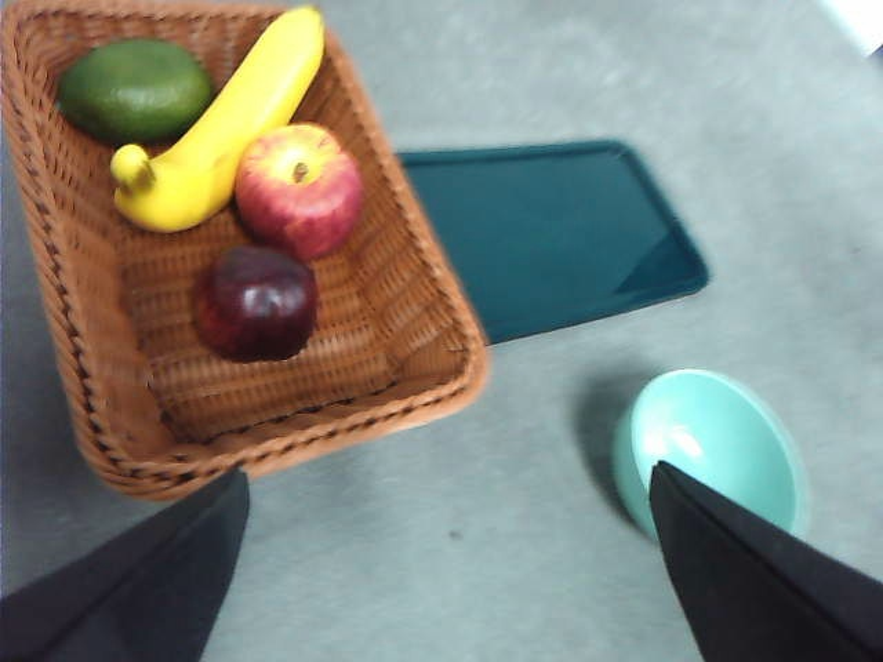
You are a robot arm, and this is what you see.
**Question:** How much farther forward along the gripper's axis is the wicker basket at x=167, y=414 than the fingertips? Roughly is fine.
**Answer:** For the fingertips to be even with the wicker basket at x=167, y=414, the arm must advance 7 in.

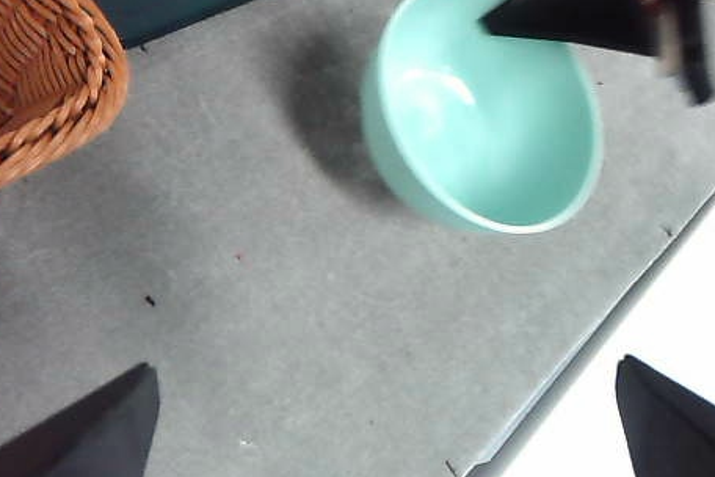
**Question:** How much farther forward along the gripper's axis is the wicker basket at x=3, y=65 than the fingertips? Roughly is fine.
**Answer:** For the fingertips to be even with the wicker basket at x=3, y=65, the arm must advance 7 in.

